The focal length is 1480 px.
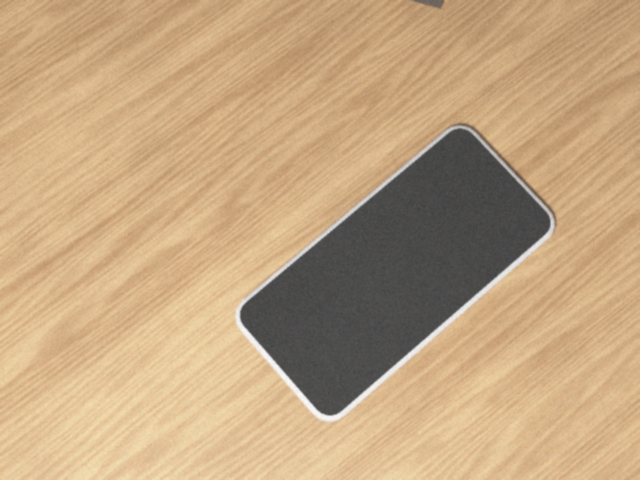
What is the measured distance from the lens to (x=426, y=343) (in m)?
0.733

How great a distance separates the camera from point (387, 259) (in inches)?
29.22

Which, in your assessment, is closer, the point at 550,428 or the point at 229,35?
the point at 550,428

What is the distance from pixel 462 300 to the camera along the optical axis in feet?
2.418

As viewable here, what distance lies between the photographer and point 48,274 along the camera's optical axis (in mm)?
747

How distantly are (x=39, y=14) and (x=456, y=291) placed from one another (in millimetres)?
265

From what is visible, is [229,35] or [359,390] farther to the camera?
[229,35]

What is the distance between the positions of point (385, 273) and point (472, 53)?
0.131m

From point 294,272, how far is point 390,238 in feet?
0.169

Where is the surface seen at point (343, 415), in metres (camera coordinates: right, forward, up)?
(0.011, 0.723, -0.086)

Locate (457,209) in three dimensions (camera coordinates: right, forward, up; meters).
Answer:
(0.070, 0.750, 0.015)

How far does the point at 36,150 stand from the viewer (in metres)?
0.764

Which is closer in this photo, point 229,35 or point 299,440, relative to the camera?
point 299,440

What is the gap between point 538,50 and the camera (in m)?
0.782

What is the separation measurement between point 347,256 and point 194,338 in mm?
87

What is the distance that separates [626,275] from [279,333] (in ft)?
0.586

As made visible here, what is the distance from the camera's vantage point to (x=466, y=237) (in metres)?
0.746

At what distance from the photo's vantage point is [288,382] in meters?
0.726

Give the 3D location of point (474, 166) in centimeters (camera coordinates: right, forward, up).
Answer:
(7.9, 75.6, 3.8)

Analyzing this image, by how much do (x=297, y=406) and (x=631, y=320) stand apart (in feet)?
0.569

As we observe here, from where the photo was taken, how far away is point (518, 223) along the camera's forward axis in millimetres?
748
